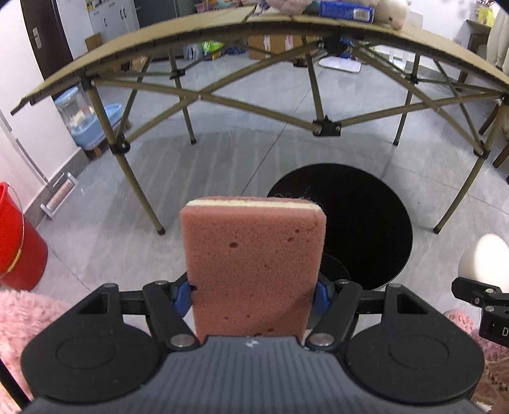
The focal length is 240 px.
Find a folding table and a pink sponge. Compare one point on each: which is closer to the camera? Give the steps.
Folding table: pixel (159, 41), depth ≈ 21.4 cm
Pink sponge: pixel (252, 265), depth ≈ 11.0 cm
Depths: 11.0 < 21.4
Closer: pink sponge
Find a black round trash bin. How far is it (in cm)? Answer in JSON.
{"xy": [359, 223], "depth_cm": 41.6}
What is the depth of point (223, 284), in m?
0.114
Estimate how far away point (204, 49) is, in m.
1.601
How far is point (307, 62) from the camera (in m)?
0.426
